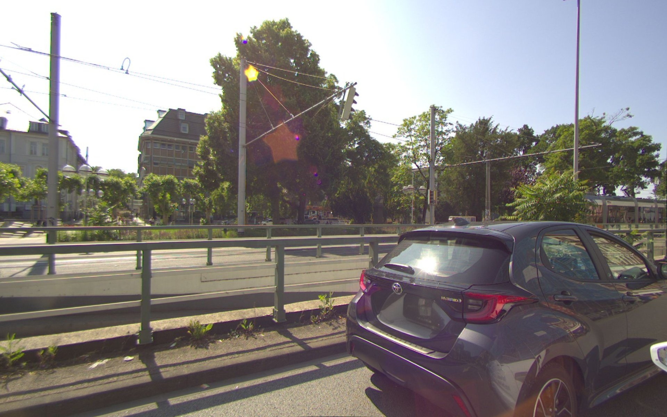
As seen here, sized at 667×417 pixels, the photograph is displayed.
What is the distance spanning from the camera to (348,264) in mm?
2845

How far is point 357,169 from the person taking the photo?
134 feet

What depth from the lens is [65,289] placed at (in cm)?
663

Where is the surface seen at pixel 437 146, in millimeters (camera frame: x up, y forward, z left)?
(10110, 55701, -16443)

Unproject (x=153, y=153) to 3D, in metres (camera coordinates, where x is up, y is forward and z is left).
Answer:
(10.41, 64.61, 34.47)

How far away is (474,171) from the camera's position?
116 feet

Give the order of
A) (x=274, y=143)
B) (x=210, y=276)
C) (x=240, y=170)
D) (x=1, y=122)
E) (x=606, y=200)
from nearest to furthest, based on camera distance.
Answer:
(x=210, y=276)
(x=240, y=170)
(x=274, y=143)
(x=606, y=200)
(x=1, y=122)

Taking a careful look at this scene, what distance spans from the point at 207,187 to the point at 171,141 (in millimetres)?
48560

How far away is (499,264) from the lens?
372cm

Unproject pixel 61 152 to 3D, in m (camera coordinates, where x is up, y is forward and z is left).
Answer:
(9.46, 57.75, 46.35)

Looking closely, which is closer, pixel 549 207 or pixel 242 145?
pixel 549 207

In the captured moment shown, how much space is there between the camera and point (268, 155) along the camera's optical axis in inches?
880

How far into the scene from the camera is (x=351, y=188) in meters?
52.3

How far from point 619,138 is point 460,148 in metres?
27.3

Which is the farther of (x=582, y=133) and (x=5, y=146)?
(x=5, y=146)

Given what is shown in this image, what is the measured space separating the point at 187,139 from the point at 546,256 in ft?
242

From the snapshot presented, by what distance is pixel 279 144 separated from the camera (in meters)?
22.3

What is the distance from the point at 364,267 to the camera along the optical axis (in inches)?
122

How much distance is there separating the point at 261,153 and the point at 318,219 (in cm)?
5398

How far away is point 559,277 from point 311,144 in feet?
69.2

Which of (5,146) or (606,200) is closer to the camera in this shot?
(606,200)

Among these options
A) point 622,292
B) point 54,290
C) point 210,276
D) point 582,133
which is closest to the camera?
point 622,292

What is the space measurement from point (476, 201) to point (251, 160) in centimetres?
2617
